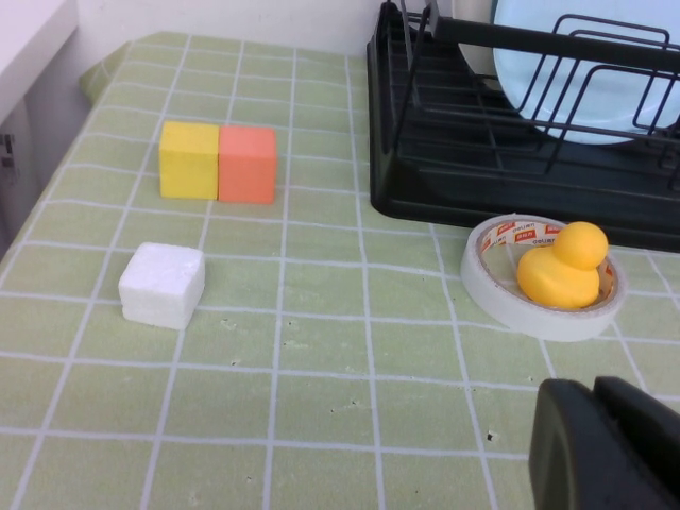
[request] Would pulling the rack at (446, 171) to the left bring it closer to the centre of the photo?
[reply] yes
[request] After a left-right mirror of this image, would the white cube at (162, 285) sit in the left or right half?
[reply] right
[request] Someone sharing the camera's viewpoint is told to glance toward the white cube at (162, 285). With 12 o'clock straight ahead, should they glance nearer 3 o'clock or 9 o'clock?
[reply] 9 o'clock
